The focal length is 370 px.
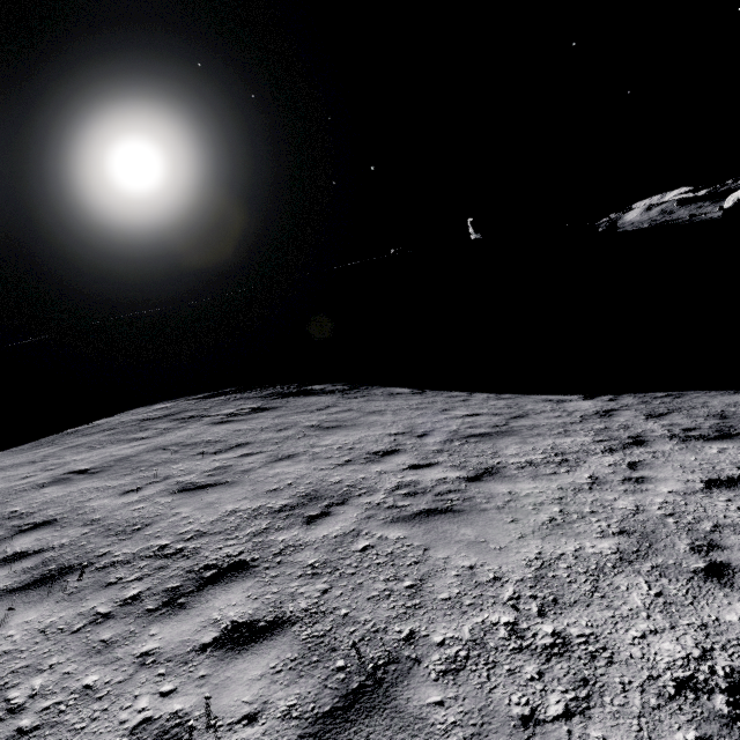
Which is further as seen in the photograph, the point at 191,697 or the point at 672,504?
the point at 672,504

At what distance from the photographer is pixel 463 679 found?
2.44m

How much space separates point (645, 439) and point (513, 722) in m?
6.55

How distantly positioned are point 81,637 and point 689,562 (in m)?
5.44

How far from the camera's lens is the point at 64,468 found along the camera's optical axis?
29.6 feet

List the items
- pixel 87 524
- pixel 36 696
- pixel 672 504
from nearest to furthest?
pixel 36 696
pixel 672 504
pixel 87 524

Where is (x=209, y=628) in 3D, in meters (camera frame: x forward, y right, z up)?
(3.16, -1.37, -2.21)

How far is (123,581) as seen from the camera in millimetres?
4023

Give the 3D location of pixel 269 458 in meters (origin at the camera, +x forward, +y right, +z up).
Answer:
(8.09, -2.19, -1.93)

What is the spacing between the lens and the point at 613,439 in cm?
717

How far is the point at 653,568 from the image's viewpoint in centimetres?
333

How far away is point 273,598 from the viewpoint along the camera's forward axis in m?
3.46

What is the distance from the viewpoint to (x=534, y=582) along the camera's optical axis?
10.9ft

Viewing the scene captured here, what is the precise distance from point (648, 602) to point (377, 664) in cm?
217

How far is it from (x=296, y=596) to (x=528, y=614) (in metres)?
2.02

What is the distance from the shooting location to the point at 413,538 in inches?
168

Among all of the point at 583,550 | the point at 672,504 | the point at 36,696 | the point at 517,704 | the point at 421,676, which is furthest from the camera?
the point at 672,504

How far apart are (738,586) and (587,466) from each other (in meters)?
3.01

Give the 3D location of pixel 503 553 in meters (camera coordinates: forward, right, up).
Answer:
(3.79, 1.37, -1.88)

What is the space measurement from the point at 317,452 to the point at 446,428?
327cm

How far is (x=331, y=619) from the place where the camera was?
10.2 ft

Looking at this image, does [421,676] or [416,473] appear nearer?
[421,676]

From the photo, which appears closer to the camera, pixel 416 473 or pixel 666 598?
pixel 666 598
